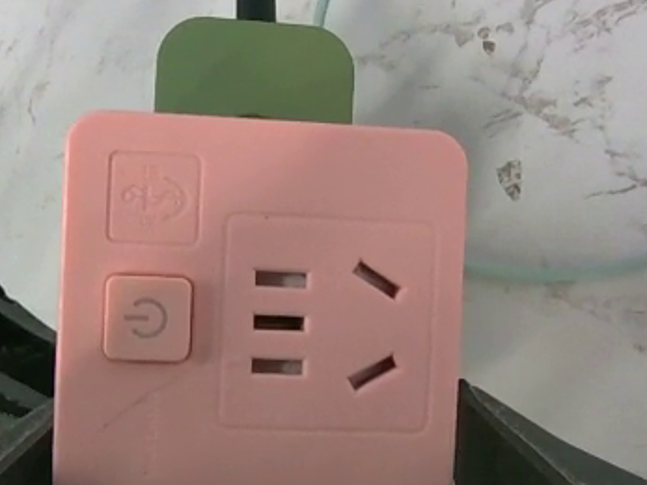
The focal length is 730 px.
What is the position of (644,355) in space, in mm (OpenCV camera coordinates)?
(74, 26, 171)

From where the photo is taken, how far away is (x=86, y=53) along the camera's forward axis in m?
0.32

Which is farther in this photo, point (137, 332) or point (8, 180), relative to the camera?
point (8, 180)

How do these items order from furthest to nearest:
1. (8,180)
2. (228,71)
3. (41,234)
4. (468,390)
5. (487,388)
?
(8,180) → (41,234) → (487,388) → (228,71) → (468,390)

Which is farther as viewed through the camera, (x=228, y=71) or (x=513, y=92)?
(x=513, y=92)

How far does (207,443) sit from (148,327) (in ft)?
0.06

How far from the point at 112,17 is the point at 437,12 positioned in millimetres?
159

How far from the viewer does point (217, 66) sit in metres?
0.16

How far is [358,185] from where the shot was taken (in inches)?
4.32

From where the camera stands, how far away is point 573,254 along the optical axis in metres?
0.18

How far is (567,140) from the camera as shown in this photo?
0.627ft

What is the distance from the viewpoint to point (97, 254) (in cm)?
10.5

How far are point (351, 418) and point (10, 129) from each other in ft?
0.99

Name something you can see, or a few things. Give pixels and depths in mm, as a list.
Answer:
- green power strip (248, 68): 165 mm
- pink cube plug (258, 319): 107 mm

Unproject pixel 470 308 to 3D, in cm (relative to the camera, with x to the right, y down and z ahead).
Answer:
(3.9, 1.8, 19.8)

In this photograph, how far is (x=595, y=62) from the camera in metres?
0.19

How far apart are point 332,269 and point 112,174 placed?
0.115 ft

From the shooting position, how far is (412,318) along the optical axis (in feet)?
0.36
